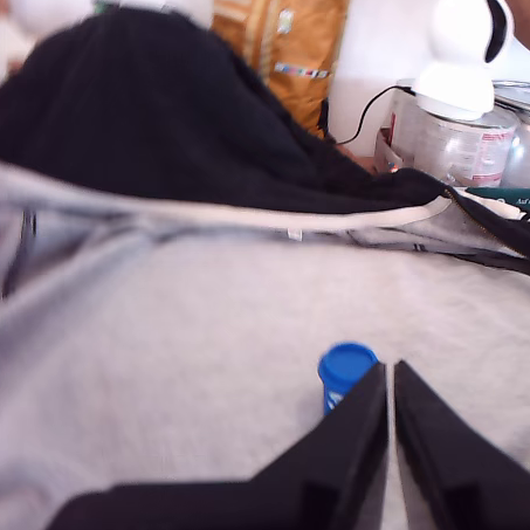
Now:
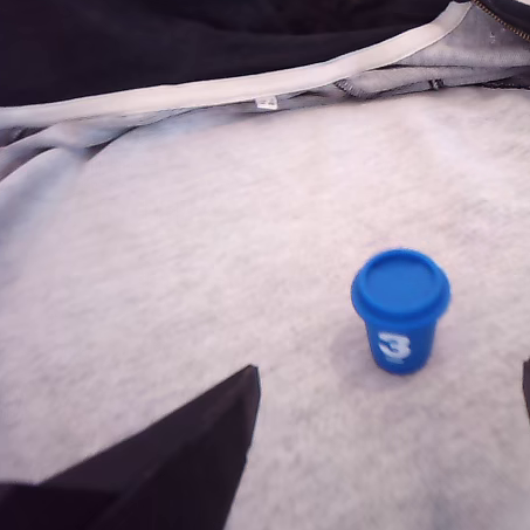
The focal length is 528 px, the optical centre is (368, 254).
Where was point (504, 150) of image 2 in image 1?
[454, 303]
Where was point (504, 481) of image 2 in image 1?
[387, 506]
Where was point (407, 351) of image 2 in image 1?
hidden
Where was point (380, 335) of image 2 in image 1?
[330, 394]
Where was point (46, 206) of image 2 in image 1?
[124, 271]
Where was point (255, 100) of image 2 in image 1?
[288, 229]
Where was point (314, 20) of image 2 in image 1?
[342, 185]
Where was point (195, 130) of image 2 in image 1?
[239, 241]
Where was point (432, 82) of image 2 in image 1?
[416, 245]
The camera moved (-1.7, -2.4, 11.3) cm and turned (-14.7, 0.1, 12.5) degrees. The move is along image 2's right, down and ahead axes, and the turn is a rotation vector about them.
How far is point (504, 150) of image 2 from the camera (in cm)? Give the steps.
Same point in image 1: (454, 303)
Lens distortion: small
With the camera's turn undone = (454, 303) rotated by (14.7, -0.1, -12.5) degrees = (448, 148)
Shift in x = 448 - 504 = -56 px
Pixels from centre = 448 - 368 = 80 px
Depth = (focal length × move right - pixels from centre × move ahead) / shift = (528 × (-1.7) - 80 × 11.3) / (-56) = (-897.6 - 904) / (-56) = -1801.6 / (-56) = 32.2 cm
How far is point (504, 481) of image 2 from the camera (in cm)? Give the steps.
Same point in image 1: (387, 506)
Lens distortion: small
With the camera's turn undone = (387, 506) rotated by (14.7, -0.1, -12.5) degrees = (420, 347)
Shift in y = 347 - 481 = -134 px
Pixels from centre = 347 - 254 = 93 px
Depth = (focal length × move down - pixels from centre × move ahead) / shift = (528 × (-2.4) - 93 × 11.3) / (-134) = (-1267.2 - 1050.9) / (-134) = -2318.1 / (-134) = 17.3 cm
